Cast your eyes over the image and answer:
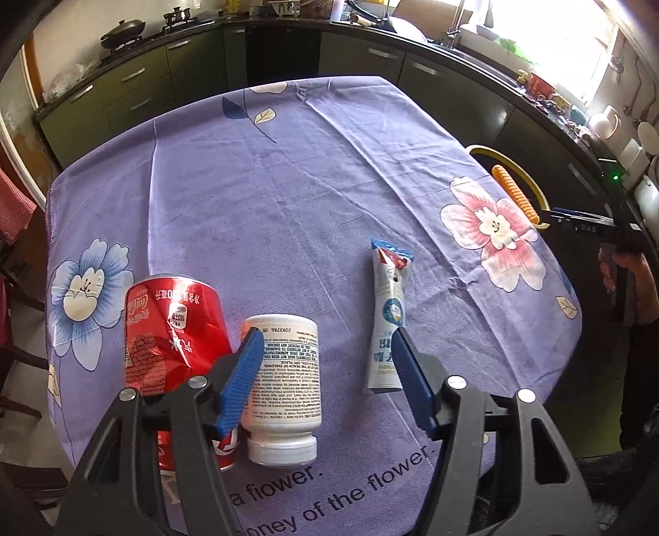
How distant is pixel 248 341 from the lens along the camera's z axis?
100 millimetres

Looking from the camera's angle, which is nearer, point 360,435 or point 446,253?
point 360,435

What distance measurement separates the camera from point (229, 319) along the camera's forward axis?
17.1 centimetres

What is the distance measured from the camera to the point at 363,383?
0.16 m

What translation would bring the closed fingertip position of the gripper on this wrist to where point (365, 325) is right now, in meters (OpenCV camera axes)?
(0.027, 0.005, 0.049)

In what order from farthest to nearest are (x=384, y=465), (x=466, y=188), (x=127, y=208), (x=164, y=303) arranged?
(x=466, y=188)
(x=127, y=208)
(x=384, y=465)
(x=164, y=303)

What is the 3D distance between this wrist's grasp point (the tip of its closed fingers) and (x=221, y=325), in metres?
0.06

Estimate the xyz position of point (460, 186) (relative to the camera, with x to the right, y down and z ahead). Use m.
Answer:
(0.165, -0.104, 0.272)

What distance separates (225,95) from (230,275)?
30.0cm

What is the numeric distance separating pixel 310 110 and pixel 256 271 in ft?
0.90

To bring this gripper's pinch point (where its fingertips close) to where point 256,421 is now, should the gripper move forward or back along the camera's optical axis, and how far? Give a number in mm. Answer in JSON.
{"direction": "back", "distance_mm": 25}

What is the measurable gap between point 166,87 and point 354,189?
164.4 centimetres

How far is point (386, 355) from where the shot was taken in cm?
13.4

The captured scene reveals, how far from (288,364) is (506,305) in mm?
207

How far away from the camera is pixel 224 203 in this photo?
0.22 m

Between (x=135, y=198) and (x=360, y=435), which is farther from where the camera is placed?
(x=135, y=198)

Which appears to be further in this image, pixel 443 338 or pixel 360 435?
pixel 443 338

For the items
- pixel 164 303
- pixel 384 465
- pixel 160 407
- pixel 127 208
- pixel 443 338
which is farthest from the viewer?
pixel 127 208

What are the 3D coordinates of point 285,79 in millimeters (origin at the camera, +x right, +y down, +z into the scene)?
(-217, -981, 1023)

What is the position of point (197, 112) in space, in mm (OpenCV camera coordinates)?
(-192, -233, 286)

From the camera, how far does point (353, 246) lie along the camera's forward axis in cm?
21.1

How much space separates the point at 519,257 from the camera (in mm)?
229

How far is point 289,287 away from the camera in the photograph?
0.19m

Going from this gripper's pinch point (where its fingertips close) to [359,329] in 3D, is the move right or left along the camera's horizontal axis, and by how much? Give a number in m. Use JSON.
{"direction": "right", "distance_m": 0.023}

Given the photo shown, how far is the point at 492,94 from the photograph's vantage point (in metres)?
0.50

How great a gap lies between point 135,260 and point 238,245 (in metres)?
0.10

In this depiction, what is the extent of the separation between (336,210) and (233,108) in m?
0.25
